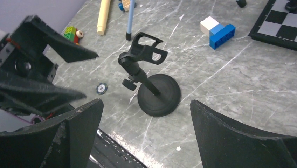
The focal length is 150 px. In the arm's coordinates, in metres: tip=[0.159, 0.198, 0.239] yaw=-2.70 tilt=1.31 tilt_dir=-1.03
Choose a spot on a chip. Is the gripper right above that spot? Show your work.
Chip: pixel (101, 88)
Where the gripper would land: (184, 131)
Error right in the image ~ -0.245 m
Error up in the image ~ 0.136 m
Image right, in the arm's axes = (cos(yaw), sin(yaw)) = (cos(-2.70), sin(-2.70)) = (-0.904, -0.427)
Image up, in the arm's axes = (-sin(yaw), cos(yaw)) = (0.427, -0.904)
Move = error right * image right + error up * image up = -0.245 * (-0.904, -0.427) + 0.136 * (0.427, -0.904) = (0.280, -0.018) m
New position = tip + move = (0.159, 0.198) + (0.280, -0.018) = (0.439, 0.180) m
Distance to move = sqrt(0.280**2 + (-0.018)**2) = 0.281 m
Lined up (within 0.02 m)? 0.281 >= 0.02, so no
